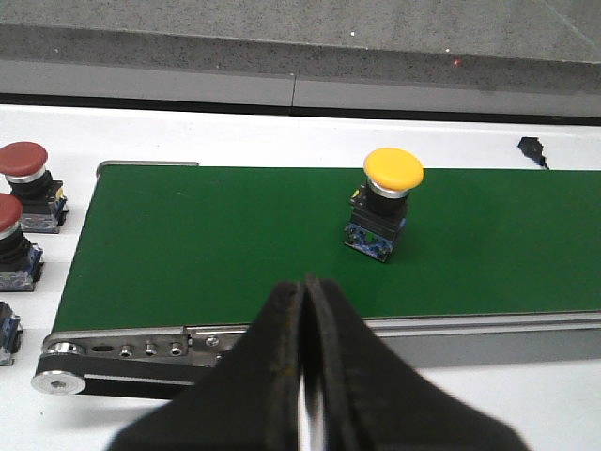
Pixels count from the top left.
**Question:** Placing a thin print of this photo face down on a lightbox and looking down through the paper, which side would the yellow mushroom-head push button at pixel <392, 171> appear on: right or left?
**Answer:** Left

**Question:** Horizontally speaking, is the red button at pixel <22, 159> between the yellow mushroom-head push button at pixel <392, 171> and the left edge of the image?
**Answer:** Yes

